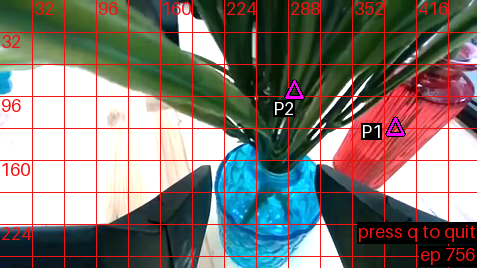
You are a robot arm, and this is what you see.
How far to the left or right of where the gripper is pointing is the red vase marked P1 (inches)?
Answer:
3.8 right
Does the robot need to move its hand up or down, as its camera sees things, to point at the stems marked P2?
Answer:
up
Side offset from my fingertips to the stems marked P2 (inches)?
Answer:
0.2 right
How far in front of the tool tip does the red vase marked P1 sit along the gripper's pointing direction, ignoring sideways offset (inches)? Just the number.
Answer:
2.6
